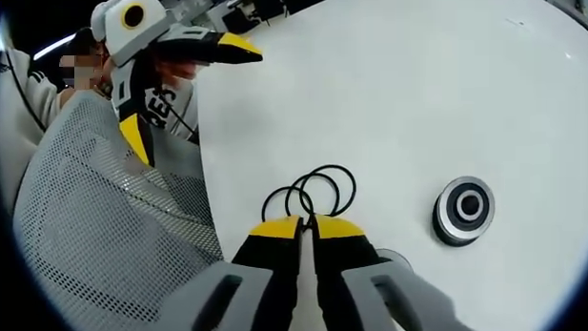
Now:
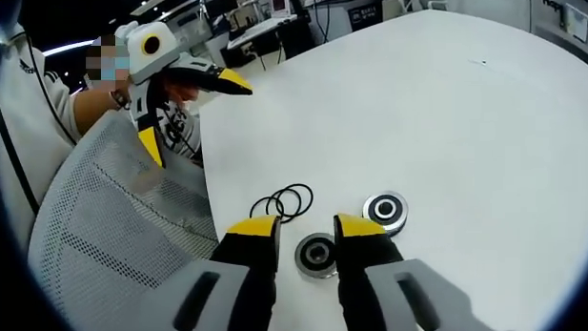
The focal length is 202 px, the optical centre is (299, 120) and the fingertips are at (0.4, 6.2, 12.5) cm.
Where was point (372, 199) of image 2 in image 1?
[450, 190]
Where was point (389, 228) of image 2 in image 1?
[474, 235]
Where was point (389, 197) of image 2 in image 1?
[473, 188]
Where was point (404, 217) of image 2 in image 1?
[490, 218]
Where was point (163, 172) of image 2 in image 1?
[151, 168]
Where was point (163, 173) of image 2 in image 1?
[151, 168]
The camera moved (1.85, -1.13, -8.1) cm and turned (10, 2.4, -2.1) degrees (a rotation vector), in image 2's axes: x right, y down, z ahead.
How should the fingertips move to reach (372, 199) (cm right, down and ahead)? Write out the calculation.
Same point in image 1: (450, 190)
Lens distortion: too large to triangulate
Depth ~ 16.9 cm
Right of the camera ~ 6.7 cm
Down from the camera ~ 7.3 cm
From the fingertips = (right, down, depth) - fingertips = (6.7, 7.3, 16.9) - (0.4, 6.2, 12.5) = (6.3, 1.1, 4.4) cm
Between the fingers? no
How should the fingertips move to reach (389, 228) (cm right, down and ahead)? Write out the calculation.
Same point in image 1: (474, 235)
Lens distortion: too large to triangulate
Depth ~ 14.1 cm
Right of the camera ~ 7.6 cm
Down from the camera ~ 9.1 cm
From the fingertips = (right, down, depth) - fingertips = (7.6, 9.1, 14.1) - (0.4, 6.2, 12.5) = (7.2, 2.9, 1.6) cm
Between the fingers? no
